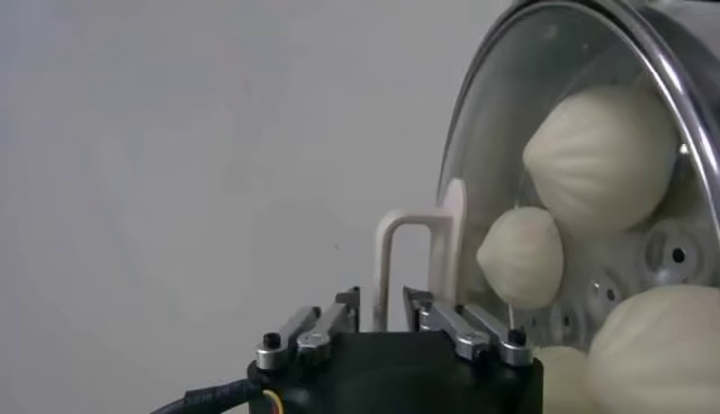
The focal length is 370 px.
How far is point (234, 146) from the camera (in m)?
0.53
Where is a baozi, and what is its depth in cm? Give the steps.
Pixel: (521, 248)
Edges: (519, 208), (519, 307)
Apparent size = 307 - 208 = 99 px
Physical size ≈ 7.3 cm
Depth = focal length * physical size / apparent size = 370 * 7.3 / 99 = 27.3 cm
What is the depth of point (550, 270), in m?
0.25
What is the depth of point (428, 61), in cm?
51.4
